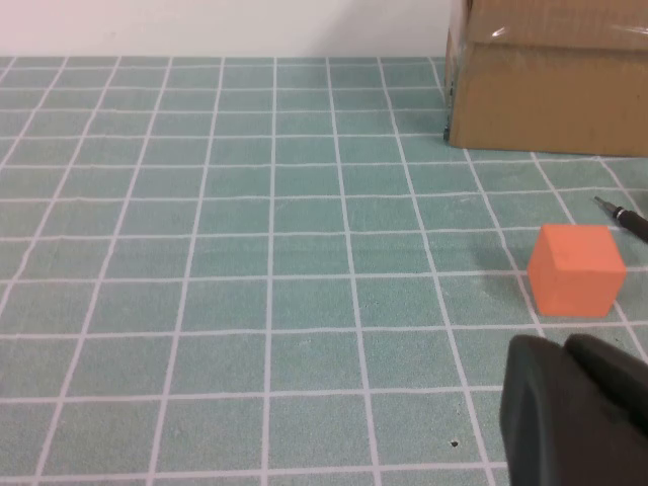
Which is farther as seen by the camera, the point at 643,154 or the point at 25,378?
the point at 643,154

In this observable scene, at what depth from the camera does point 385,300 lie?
1.149 feet

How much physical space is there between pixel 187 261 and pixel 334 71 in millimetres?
283

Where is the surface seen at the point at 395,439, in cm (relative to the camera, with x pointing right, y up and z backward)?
(3.4, -8.4, -28.2)

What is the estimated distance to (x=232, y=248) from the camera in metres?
0.384

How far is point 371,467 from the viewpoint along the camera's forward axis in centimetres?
27.3

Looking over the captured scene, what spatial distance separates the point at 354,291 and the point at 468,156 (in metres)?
0.174

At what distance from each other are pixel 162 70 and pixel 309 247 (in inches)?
11.32

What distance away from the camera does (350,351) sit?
0.321 m

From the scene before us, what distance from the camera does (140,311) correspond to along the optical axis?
343 mm

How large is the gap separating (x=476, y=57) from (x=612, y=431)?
0.397 m

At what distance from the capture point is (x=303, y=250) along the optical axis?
0.383 meters

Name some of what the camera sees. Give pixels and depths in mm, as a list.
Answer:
- orange cube [575,268]: 318 mm

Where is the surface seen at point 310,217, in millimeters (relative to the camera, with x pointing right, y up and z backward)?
(-7, 26, -409)

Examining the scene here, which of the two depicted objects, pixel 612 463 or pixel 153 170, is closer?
pixel 612 463

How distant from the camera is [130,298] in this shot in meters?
0.352

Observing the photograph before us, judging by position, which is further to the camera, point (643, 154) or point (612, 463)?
point (643, 154)

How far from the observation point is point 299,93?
0.542 m
